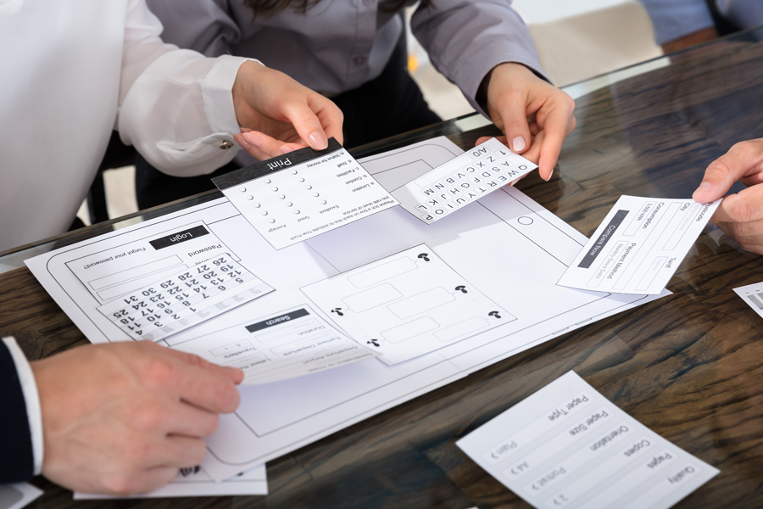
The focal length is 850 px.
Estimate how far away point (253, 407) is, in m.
0.565
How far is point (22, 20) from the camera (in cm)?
74.5
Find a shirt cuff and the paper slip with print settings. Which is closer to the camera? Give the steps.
Shirt cuff: pixel (222, 94), depth: about 82.2 cm
Paper slip with print settings: pixel (303, 194), depth: about 68.5 cm
Comparison: 68.5 < 82.2
Closer to the camera: paper slip with print settings
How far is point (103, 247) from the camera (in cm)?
67.4
